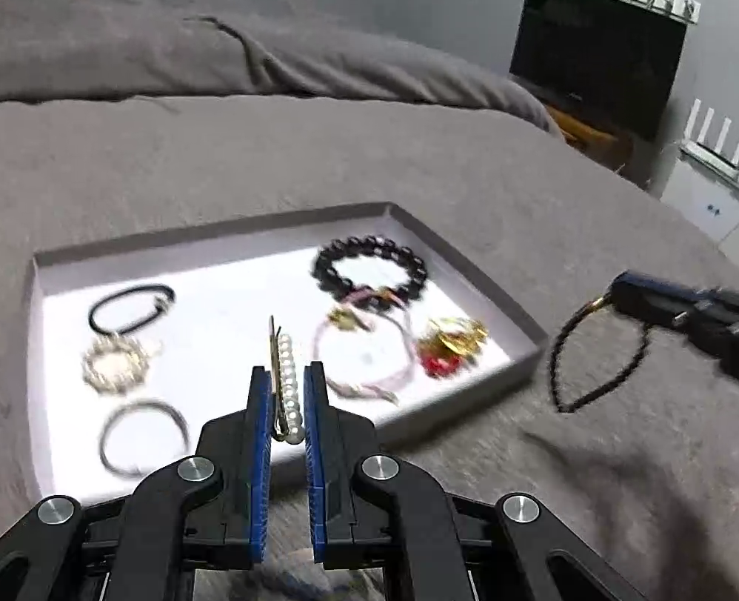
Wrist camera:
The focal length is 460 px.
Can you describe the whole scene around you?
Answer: A shallow tray with a white inside sits on a grey bedspread, holding bracelets, a hair tie and other small accessories. Your gripper is at a pearl-beaded clip, while another gripper on the right holds a dark braided or beaded loop. A dark screen and a white device with upright antennas are in the background.
Is the shallow grey cardboard tray at (467, 394) at less than 20 inches from the camera?
Answer: yes
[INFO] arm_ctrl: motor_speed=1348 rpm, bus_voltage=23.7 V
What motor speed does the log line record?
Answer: 1348 rpm
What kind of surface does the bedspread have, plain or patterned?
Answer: Plain grey, with no pattern
Find the distance between the surface at (82, 321) and the shallow grey cardboard tray at (467, 394).
Answer: 9.3 inches
Compute the depth of the surface at (82, 321) in camera coordinates.
Answer: 9.8 inches
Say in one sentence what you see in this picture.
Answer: Gripper jaws are at a pearl-beaded hair clip above a shallow tray of bracelets and other small accessories on a grey bed.
